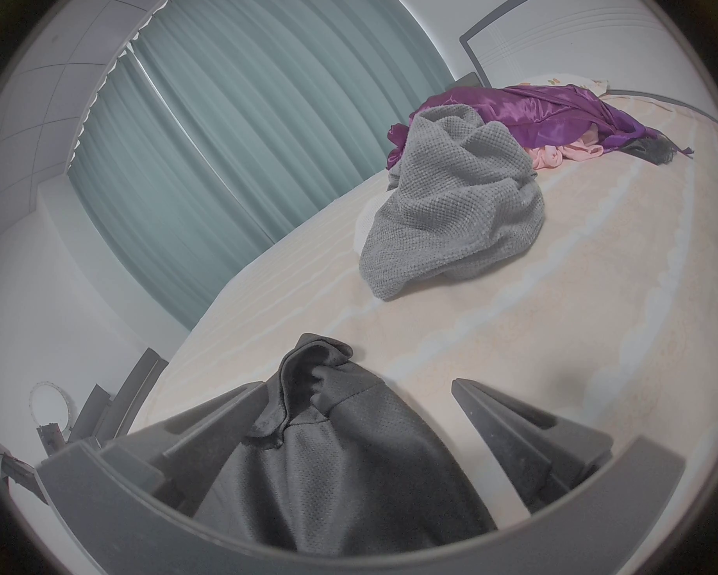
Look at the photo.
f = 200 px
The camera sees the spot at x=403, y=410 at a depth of 3.5 in.
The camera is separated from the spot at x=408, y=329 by 5.5 in.
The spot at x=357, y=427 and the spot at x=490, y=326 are 3.6 in apart.
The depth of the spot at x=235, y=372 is 9.3 in.
